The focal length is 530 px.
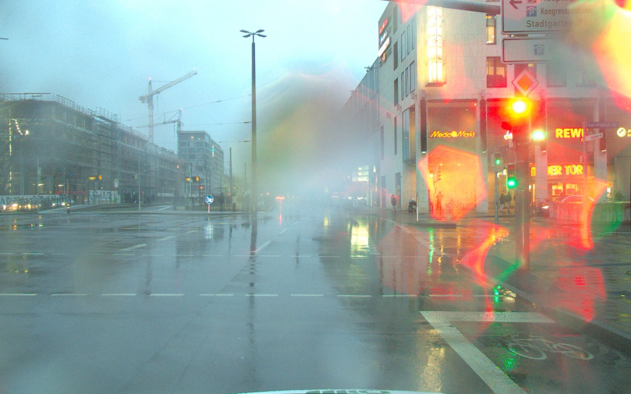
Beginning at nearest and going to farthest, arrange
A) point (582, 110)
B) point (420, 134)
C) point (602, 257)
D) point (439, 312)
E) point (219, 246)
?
point (439, 312) < point (602, 257) < point (219, 246) < point (420, 134) < point (582, 110)

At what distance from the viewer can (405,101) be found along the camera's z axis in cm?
4973

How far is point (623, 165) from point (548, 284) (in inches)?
1833

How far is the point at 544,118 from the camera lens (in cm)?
4509

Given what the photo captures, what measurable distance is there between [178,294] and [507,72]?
7.55 meters

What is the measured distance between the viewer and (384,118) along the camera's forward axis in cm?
5977

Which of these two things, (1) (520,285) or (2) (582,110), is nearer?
(1) (520,285)

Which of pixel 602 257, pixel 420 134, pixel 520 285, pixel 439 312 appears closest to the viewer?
pixel 439 312

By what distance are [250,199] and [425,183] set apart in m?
15.4

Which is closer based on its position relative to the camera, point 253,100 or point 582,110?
point 253,100

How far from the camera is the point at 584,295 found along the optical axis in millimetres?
7841

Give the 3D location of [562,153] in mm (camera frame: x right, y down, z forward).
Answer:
(22108, -3536, 48539)

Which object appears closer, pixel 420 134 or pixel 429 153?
pixel 420 134

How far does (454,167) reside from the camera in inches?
2024

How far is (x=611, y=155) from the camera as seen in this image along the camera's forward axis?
4873cm

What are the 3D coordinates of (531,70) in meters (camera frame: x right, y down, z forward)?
(4.23, -2.36, 10.66)

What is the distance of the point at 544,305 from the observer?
737 cm

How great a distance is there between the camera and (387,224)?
58320 millimetres

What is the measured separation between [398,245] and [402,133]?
12.0 m

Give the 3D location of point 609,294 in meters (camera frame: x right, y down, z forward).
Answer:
(4.34, 1.44, 7.97)

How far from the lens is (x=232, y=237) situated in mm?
39317

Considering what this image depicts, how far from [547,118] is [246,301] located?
43.7 metres

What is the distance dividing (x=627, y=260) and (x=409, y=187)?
4001cm
